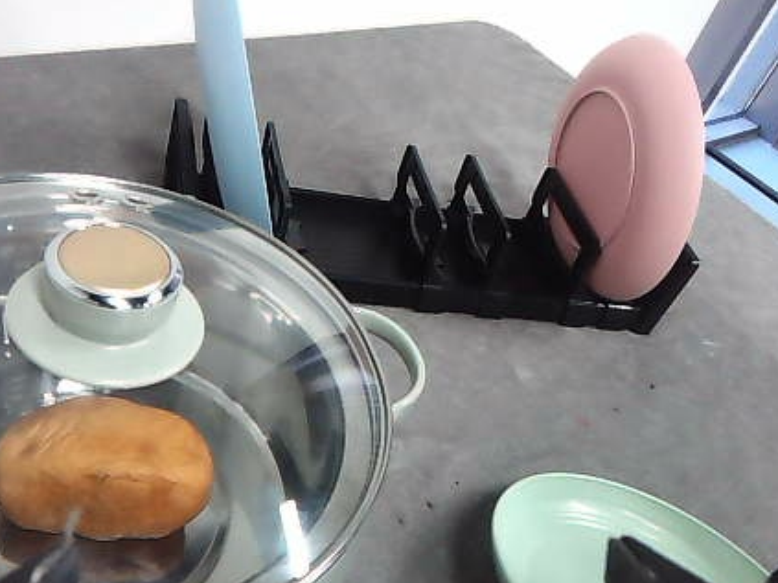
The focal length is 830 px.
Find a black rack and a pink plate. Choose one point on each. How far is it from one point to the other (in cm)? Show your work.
Black rack: pixel (411, 252), depth ≈ 67.1 cm
Pink plate: pixel (628, 142), depth ≈ 59.2 cm
Gap in the image plane ≈ 16.2 cm
Depth gap = 67.1 - 59.2 = 7.9 cm
Total distance = √(gap in the image plane² + depth gap²) = √(16.2² + 7.9²) = 18.0 cm
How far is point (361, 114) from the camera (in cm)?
83.7
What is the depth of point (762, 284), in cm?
83.4
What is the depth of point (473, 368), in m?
0.62
